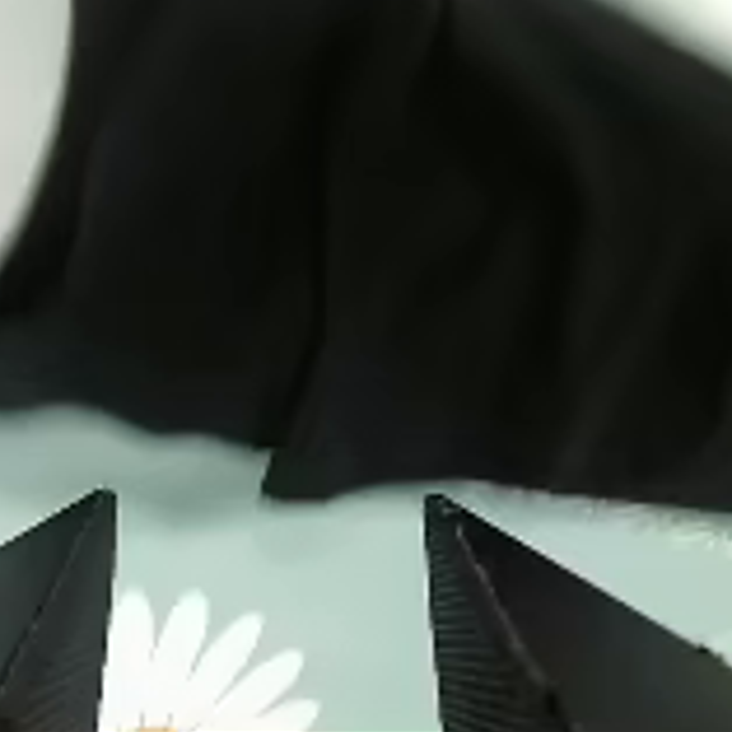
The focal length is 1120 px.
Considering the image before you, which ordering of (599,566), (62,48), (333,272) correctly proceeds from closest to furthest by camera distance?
(62,48)
(333,272)
(599,566)

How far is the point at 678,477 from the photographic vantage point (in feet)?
1.375

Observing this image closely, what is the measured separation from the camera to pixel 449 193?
346 mm

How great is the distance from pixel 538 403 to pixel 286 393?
0.095m

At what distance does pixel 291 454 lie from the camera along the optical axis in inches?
13.05

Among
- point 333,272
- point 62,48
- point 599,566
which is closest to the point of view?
point 62,48

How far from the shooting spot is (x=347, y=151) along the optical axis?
32.5 cm

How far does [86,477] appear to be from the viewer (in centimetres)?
29.7

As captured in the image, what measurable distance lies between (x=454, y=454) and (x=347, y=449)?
0.136 ft

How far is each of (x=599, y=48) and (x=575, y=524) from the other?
6.37 inches

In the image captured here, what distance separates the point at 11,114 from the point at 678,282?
0.783ft

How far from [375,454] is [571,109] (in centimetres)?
12.7

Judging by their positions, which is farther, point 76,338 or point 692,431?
point 692,431

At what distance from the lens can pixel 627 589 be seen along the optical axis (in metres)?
0.420

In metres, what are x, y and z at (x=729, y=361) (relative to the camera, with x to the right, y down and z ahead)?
(0.133, -0.002, 0.419)

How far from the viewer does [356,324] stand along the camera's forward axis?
1.103ft

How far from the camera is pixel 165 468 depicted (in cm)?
31.0

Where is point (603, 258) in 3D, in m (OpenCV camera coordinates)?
(0.079, -0.036, 0.381)

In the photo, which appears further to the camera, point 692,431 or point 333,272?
point 692,431

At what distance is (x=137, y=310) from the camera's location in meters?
0.298

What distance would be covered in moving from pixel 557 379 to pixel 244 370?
0.381ft

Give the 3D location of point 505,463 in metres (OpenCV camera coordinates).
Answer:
(0.046, 0.033, 0.377)

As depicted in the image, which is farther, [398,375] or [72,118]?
[398,375]
